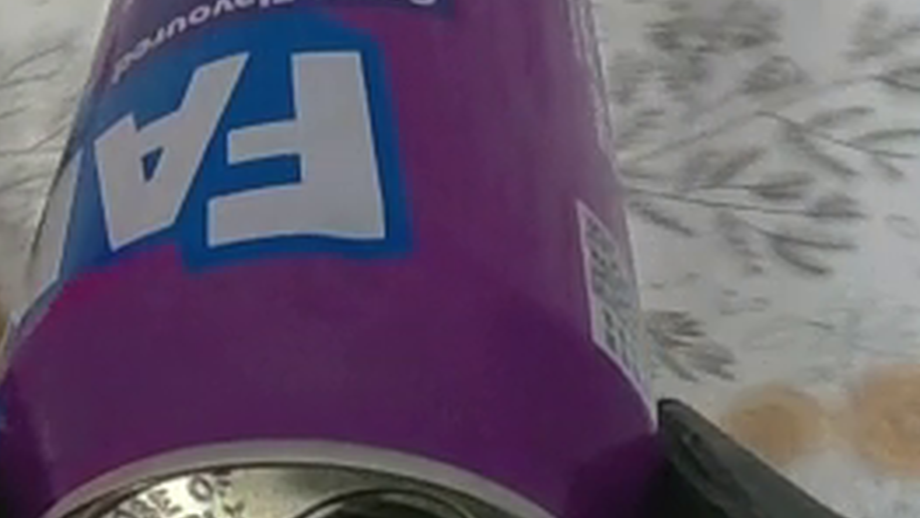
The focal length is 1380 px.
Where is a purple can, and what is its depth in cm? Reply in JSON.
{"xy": [327, 197], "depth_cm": 11.4}
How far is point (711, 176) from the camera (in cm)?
39.4
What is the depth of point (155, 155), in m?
0.123
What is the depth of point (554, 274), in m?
0.118
